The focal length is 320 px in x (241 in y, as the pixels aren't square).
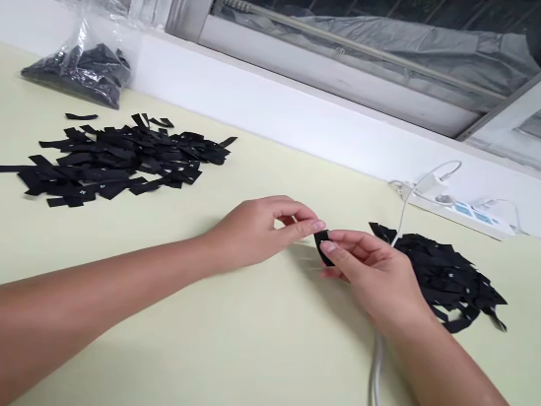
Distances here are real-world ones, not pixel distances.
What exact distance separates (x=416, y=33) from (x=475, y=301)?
2.488 feet

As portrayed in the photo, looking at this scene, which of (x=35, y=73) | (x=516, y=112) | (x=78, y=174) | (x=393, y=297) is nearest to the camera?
(x=393, y=297)

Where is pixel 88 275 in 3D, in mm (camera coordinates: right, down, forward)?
(-129, 67, 221)

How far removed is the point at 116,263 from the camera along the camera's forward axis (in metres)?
0.237

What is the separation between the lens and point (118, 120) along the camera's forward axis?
0.490 m

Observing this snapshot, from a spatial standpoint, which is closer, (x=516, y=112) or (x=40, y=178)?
(x=40, y=178)

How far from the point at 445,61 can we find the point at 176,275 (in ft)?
2.945

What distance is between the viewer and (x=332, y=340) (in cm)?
33.0

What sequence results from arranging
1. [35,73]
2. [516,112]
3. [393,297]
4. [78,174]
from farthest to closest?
[516,112] > [35,73] > [78,174] > [393,297]

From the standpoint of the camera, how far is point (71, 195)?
0.335 metres

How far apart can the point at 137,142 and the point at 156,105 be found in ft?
0.732

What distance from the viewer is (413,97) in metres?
0.678

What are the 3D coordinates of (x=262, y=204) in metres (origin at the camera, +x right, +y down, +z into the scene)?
(-0.009, 0.001, 0.316)

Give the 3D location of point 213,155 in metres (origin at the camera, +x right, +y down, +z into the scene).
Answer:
(-0.095, -0.105, 0.510)

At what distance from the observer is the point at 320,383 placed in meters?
0.294

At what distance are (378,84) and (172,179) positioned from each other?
522mm

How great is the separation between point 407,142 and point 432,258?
32.2cm

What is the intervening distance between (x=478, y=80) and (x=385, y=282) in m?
0.793

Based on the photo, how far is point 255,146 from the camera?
1.930 ft

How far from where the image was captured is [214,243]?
0.919 feet

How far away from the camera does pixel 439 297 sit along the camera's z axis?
1.481 feet

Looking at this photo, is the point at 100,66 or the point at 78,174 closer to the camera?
the point at 78,174

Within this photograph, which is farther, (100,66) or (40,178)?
(100,66)
